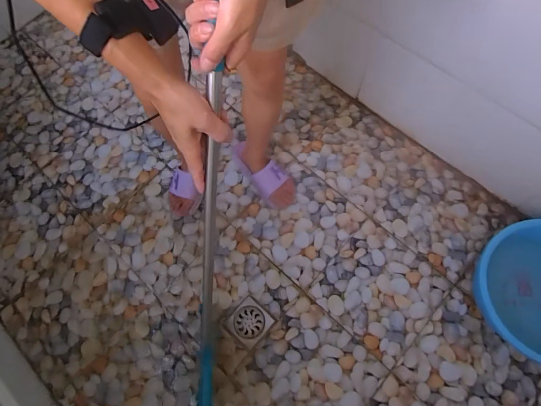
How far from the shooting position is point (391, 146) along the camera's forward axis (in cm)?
113.4

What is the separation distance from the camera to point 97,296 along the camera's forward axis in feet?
3.319

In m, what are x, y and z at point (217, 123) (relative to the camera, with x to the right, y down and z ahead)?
(-0.063, -0.095, 0.404)

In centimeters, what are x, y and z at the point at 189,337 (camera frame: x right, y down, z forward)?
(-22.6, 37.7, 95.1)

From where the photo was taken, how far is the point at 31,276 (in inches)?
41.18

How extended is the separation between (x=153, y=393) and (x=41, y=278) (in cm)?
49.7

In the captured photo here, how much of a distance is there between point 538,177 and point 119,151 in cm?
128.8

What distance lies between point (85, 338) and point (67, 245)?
300mm

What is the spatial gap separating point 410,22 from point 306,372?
38.53 inches

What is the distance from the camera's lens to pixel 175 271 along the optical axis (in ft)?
3.366

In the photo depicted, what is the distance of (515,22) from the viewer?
30.07 inches

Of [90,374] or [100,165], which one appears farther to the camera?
[100,165]

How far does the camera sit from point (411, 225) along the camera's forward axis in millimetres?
1040

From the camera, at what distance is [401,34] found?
0.946m

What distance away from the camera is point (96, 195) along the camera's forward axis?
113.4 cm

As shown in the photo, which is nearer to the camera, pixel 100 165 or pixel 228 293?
pixel 228 293

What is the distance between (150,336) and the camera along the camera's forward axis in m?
0.962

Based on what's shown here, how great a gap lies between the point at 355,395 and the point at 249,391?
274 mm

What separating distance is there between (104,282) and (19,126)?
0.712 metres

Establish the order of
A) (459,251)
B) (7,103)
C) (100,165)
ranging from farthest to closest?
(7,103) → (100,165) → (459,251)

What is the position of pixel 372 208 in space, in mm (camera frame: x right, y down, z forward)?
(322, 18, 1067)

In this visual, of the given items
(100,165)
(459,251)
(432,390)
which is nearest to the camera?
(432,390)

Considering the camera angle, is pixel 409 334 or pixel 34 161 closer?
pixel 409 334
